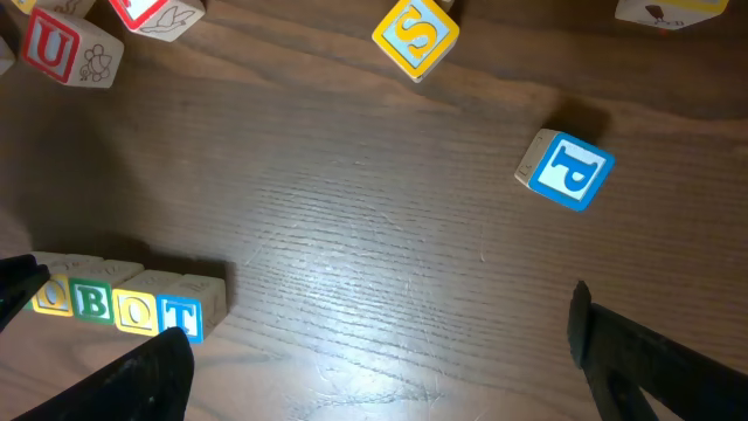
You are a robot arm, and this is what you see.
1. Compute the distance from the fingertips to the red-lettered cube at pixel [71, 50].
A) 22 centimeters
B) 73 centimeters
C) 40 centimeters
A
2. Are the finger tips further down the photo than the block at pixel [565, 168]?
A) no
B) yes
B
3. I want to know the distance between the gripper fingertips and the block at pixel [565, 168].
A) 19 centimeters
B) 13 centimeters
B
